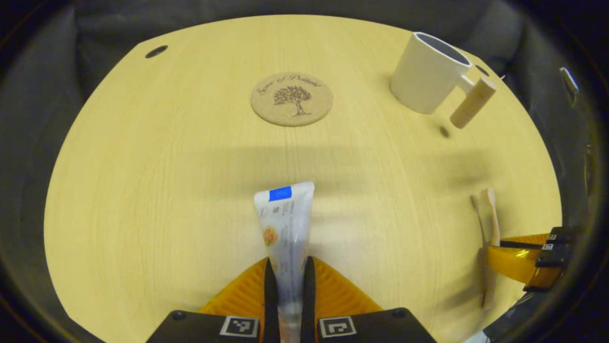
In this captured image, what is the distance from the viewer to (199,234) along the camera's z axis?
0.517 ft

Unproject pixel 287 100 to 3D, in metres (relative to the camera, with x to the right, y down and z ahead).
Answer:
(-0.019, -0.093, 0.225)

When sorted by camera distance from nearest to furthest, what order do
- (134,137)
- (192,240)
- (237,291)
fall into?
(237,291) < (192,240) < (134,137)

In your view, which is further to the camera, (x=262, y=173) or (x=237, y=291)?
(x=262, y=173)

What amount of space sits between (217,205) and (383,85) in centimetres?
27.5

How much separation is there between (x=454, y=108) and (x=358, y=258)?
304 millimetres

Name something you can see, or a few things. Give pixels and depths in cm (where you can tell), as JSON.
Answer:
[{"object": "desk", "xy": [168, 185], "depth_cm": 17.4}, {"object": "toothpaste", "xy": [285, 224]}]

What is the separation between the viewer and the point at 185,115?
213 millimetres

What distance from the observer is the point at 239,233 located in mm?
162

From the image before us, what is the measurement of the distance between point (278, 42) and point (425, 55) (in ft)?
0.794

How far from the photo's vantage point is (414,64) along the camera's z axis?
0.194m

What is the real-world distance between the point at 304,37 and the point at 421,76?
0.766ft

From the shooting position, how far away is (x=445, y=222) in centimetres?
17.9

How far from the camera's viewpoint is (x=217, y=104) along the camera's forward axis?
0.221 m

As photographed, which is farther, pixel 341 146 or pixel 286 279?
pixel 341 146

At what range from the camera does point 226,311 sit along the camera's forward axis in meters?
0.068

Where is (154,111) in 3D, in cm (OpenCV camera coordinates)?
(-20.2, -9.6, 21.5)

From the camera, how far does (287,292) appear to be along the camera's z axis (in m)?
0.100
